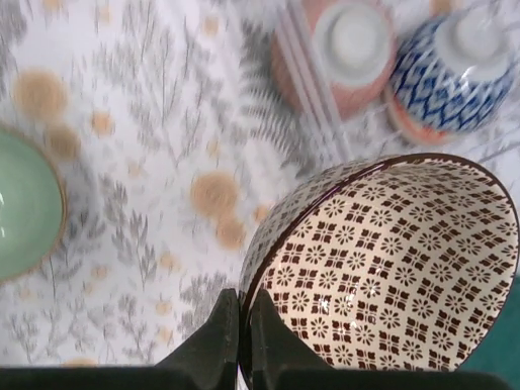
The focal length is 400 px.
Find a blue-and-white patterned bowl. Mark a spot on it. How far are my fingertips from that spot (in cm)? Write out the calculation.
Where the fingertips would meet: pixel (247, 298), depth ≈ 14.9 cm
Blue-and-white patterned bowl: pixel (451, 78), depth ≈ 33.4 cm
Forward = object depth - fingertip depth = 33.4 - 14.9 = 18.5 cm
Right of the fingertips ≈ 17.1 cm
Down from the fingertips ≈ -16.2 cm
Straight-line distance = √(forward² + right² + down²) = √(18.5² + 17.1² + (-16.2)²) = 30.0 cm
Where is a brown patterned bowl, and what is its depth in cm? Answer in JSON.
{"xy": [386, 260], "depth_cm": 18.8}
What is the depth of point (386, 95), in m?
0.38
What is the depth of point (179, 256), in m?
0.39
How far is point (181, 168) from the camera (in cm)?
37.3
